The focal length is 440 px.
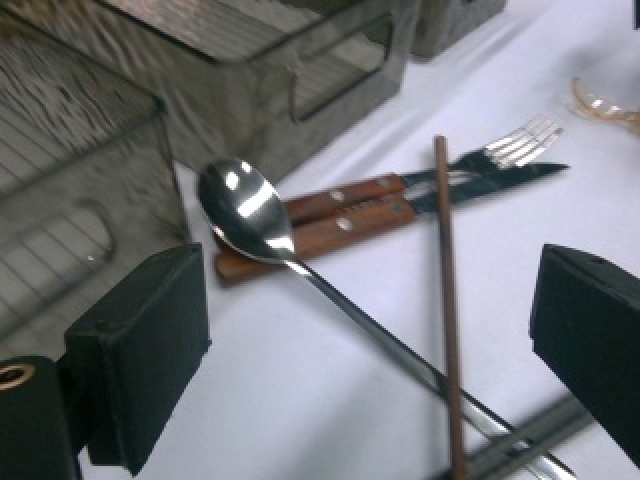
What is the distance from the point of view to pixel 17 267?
0.19 m

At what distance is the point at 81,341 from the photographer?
6.3cm

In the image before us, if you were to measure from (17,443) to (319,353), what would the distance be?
0.13 m

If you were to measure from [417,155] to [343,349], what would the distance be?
5.15 inches

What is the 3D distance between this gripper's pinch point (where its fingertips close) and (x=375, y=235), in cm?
9.8

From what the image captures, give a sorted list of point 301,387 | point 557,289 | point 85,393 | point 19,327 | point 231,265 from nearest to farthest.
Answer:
point 85,393
point 557,289
point 19,327
point 301,387
point 231,265

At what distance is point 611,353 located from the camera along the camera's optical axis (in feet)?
0.24

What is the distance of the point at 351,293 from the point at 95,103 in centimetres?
13.2

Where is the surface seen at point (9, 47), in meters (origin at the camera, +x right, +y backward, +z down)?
(-0.141, -0.199, -0.088)

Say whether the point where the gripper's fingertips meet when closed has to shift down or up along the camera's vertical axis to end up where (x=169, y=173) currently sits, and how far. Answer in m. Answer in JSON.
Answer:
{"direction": "up", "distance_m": 0.032}

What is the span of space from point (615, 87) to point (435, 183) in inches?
7.79

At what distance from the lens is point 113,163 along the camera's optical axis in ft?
0.45

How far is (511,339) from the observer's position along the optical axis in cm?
18.2

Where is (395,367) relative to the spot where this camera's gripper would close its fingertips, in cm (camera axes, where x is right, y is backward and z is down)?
(1.8, -5.8, 4.3)

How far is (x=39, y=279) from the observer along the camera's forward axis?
0.607 feet

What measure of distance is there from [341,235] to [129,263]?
0.297 feet

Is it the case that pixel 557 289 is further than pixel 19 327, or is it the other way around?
pixel 19 327

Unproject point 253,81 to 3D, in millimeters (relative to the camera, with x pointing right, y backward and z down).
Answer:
(-26, -170, -62)

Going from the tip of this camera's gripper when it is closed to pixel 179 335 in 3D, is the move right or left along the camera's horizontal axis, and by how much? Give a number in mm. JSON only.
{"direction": "left", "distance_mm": 39}

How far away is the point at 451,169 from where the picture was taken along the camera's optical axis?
0.791ft

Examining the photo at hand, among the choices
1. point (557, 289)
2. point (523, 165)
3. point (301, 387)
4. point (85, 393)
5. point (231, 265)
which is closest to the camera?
point (85, 393)

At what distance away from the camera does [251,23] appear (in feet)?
1.11

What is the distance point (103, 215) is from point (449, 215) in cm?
15.4

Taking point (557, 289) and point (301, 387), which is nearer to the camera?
point (557, 289)

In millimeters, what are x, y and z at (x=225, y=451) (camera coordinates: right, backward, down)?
(-32, -149, 72)

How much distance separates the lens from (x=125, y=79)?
0.15 metres

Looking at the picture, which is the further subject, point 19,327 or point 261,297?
point 261,297
